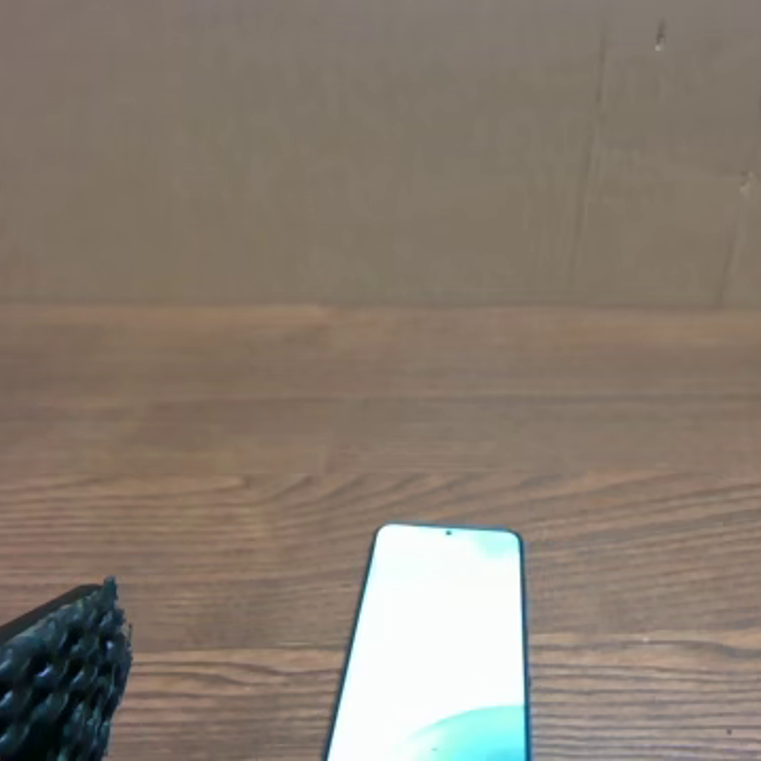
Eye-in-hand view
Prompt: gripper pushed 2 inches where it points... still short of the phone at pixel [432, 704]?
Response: yes

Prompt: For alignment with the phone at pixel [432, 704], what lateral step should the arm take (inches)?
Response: 0.3 inches to the left

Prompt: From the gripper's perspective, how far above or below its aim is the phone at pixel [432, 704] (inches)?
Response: 6.2 inches down

